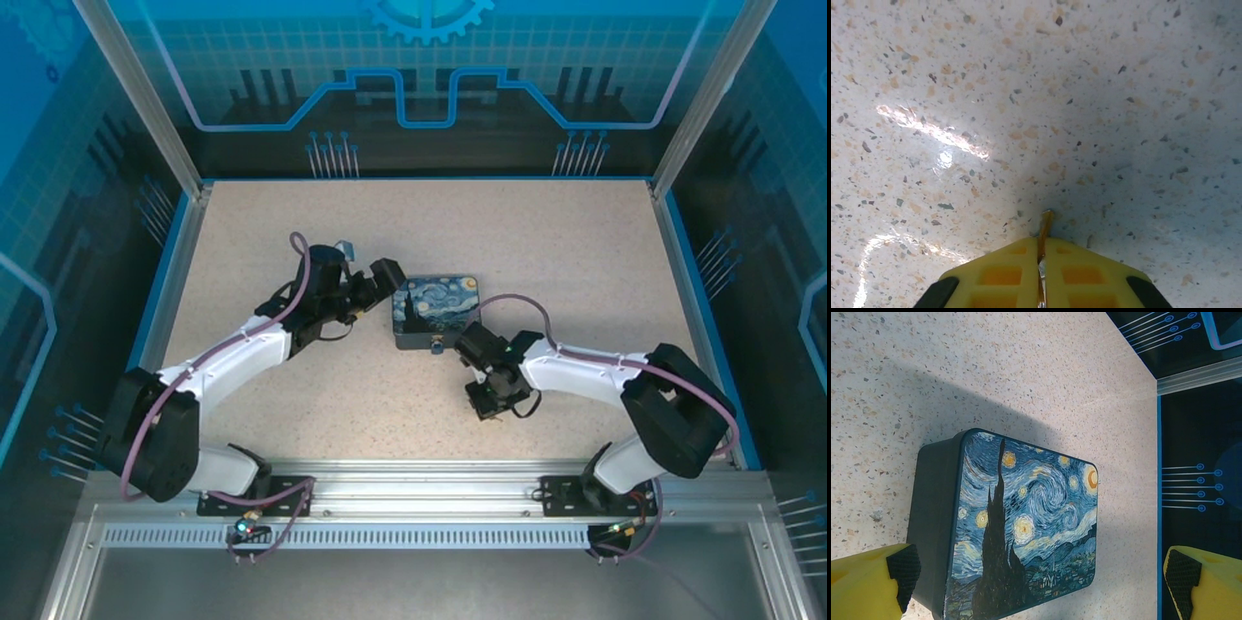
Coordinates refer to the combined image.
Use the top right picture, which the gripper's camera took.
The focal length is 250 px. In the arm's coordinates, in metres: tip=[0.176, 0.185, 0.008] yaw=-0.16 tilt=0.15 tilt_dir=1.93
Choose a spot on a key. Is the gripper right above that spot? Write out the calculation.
Key: pixel (1046, 223)
Spot straight below the gripper: (1041, 245)
Offset right in the image ~ 0.002 m
Offset up in the image ~ 0.011 m
Image right, in the arm's axes = (cos(yaw), sin(yaw)) = (cos(-0.16), sin(-0.16)) = (0.987, -0.159)
Image up, in the arm's axes = (-sin(yaw), cos(yaw)) = (0.159, 0.987)
Move = offset right * image right + offset up * image up = 0.002 * (0.987, -0.159) + 0.011 * (0.159, 0.987) = (0.004, 0.011) m
New position = tip + move = (0.176, 0.185) + (0.004, 0.011) = (0.180, 0.196) m
Length of the move = sqrt(0.004**2 + 0.011**2) = 0.012 m
Lined up (within 0.02 m)? 0.012 < 0.02, so yes
